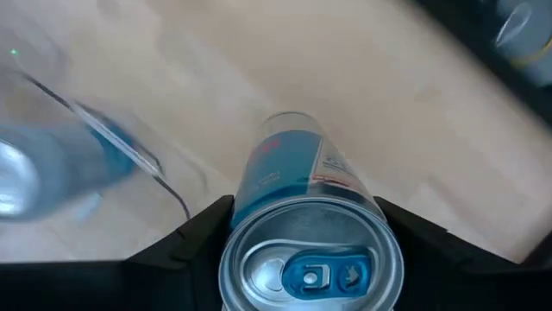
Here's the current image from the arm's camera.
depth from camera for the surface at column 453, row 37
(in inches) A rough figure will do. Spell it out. Eleven inches
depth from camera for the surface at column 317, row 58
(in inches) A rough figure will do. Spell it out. Eleven inches
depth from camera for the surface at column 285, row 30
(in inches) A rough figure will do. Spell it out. Eleven inches
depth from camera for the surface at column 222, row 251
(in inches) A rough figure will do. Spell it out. Three inches
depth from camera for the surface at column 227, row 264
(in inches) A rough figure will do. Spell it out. Three inches
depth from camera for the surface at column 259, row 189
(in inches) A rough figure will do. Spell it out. Three inches
